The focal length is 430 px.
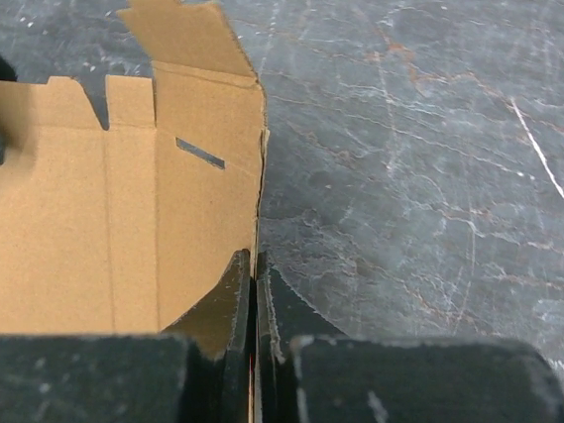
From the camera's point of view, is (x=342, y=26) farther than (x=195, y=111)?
Yes

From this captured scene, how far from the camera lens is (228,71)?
143 mm

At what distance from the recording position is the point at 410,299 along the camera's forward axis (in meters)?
0.245

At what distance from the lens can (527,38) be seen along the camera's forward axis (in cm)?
28.5

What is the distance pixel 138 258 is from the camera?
0.211m

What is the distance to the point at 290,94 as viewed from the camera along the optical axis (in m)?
0.275

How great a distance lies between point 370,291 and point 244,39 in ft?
0.595

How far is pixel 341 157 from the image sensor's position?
265mm

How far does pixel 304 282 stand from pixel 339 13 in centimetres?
18.1

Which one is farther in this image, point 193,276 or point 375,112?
point 375,112

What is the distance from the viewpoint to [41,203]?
0.666ft

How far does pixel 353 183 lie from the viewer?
0.261 metres

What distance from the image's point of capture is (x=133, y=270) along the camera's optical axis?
0.701 feet

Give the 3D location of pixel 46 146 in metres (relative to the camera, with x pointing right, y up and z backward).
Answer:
(-0.110, 0.031, -0.193)

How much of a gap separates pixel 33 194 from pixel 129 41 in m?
0.137

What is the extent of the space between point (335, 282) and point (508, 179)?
0.122 m

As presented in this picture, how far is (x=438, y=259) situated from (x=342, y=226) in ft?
0.189

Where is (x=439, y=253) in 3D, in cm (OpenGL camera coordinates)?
(9.0, -2.4, -25.1)

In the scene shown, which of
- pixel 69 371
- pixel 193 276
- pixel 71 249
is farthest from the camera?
pixel 71 249

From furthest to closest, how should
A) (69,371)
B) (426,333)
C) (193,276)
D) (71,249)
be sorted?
(426,333) → (71,249) → (193,276) → (69,371)

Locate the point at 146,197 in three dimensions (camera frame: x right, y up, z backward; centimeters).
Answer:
(-6.5, 0.7, -20.0)

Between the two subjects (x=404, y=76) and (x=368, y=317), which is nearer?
(x=368, y=317)

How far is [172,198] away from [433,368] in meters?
0.167
